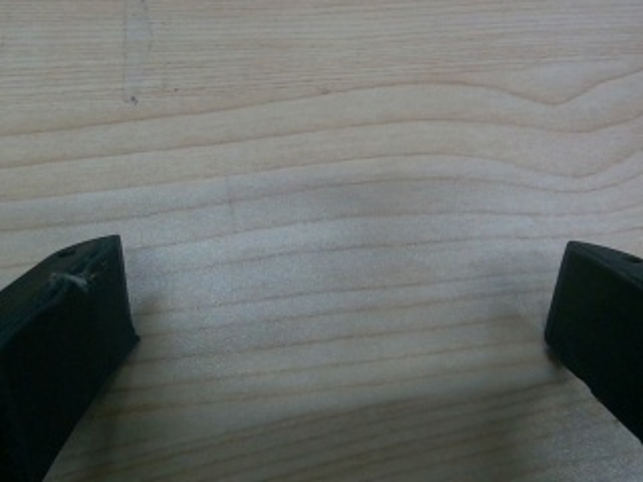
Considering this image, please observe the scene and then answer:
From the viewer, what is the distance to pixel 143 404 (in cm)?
9.1

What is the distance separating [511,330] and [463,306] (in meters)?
0.01

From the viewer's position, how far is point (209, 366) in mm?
96

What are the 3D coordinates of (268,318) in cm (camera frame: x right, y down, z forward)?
(-1.2, 1.8, 10.1)

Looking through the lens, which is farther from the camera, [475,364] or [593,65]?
[593,65]

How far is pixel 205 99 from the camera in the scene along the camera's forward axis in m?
0.13

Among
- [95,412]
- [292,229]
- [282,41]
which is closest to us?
[95,412]

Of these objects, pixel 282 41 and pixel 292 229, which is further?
pixel 282 41

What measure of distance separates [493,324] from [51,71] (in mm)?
143

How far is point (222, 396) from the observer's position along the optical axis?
9.3 cm

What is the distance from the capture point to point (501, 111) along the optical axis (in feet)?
0.42

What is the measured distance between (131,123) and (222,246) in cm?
4.8

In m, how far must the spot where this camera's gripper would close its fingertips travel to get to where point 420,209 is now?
0.03

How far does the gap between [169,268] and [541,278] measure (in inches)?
3.54

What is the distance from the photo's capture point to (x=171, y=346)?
0.10 m

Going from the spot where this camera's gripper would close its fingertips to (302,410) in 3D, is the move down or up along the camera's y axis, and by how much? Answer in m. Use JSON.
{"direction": "down", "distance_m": 0.029}

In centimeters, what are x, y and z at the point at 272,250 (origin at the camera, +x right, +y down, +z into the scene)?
(-1.2, 0.2, 10.8)

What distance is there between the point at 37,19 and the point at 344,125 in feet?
0.35

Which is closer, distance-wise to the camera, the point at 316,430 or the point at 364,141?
the point at 316,430

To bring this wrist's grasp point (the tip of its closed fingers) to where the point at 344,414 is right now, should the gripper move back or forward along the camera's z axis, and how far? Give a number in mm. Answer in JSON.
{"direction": "back", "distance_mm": 21}

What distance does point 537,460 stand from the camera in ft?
0.30

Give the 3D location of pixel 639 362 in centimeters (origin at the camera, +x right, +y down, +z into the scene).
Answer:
(4.5, 1.7, 6.4)

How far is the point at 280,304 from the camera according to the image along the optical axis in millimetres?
102

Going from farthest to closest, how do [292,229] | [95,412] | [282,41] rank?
1. [282,41]
2. [292,229]
3. [95,412]

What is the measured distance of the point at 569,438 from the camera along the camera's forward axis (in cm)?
9.3

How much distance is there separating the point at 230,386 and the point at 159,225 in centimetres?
4.4

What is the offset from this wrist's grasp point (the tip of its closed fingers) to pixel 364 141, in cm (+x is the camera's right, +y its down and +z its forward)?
(0.9, -3.5, 0.9)
